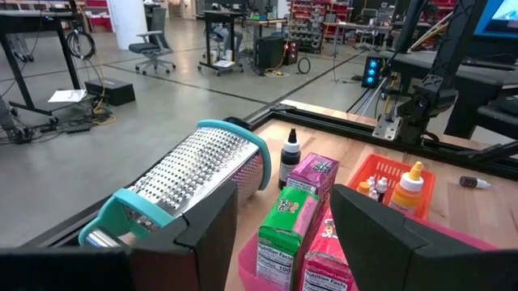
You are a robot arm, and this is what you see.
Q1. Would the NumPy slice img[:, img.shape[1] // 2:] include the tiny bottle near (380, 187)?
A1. yes

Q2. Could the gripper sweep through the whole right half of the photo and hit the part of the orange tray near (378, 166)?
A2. yes

